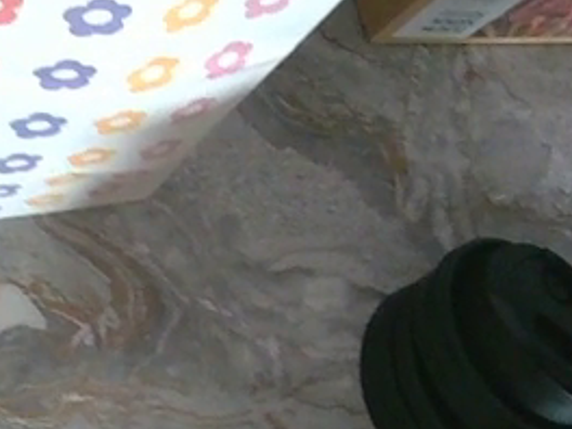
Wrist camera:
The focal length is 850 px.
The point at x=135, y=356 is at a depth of 30cm.
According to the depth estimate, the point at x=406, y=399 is 33cm from the camera.
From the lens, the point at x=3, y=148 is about 22cm away.
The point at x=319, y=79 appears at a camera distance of 40cm.
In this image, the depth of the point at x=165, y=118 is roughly 24cm.
